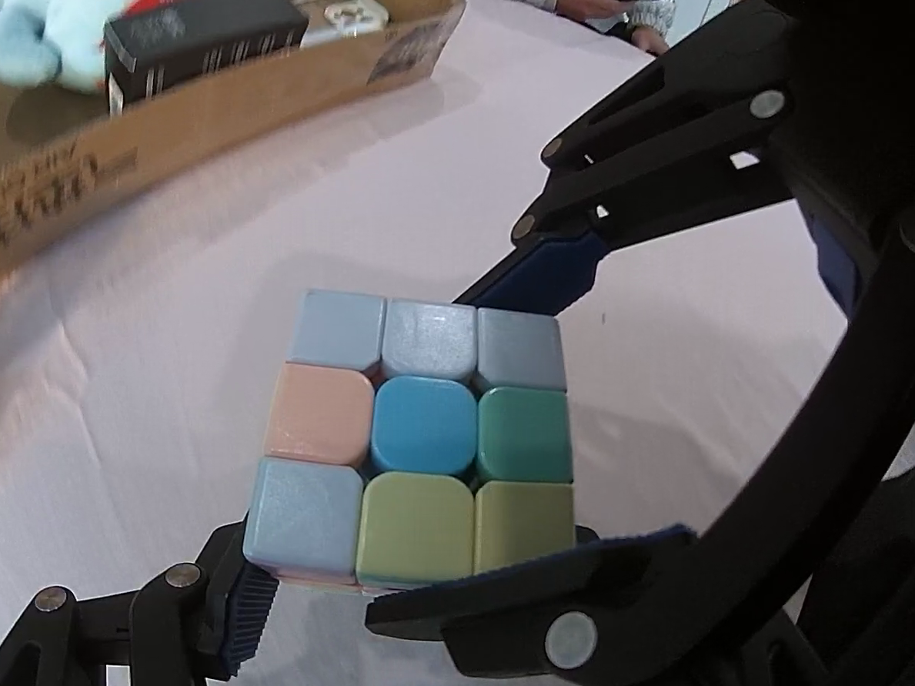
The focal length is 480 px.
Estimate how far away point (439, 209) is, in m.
0.29
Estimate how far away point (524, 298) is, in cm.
11.6
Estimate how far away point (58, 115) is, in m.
0.25
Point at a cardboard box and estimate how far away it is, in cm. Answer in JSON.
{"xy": [55, 159], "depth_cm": 16.2}
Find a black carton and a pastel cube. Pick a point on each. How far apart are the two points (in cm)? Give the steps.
Black carton: at (179, 41), depth ≈ 18.4 cm
Pastel cube: at (423, 430), depth ≈ 8.5 cm
Difference in the image plane ≈ 20.9 cm
Depth difference = 18.4 − 8.5 = 9.9 cm
Total distance = √(difference in the image plane² + depth difference²) = √(20.9² + 9.9²) = 23.1 cm
